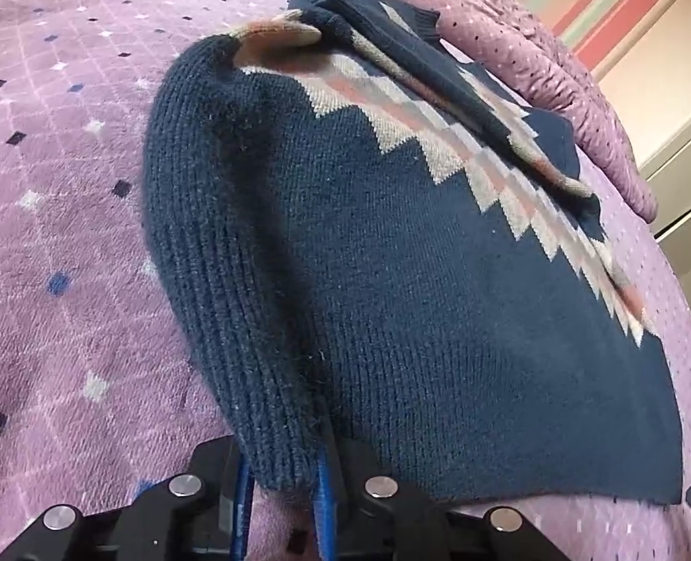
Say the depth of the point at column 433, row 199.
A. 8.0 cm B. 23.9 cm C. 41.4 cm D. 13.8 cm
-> B
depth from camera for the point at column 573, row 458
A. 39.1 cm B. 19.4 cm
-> B
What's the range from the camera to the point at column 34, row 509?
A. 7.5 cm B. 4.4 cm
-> A
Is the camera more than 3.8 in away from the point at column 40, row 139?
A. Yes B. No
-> A
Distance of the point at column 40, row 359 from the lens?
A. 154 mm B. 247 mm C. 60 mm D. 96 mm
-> D
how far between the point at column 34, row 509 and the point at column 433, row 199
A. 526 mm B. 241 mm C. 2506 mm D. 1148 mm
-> B
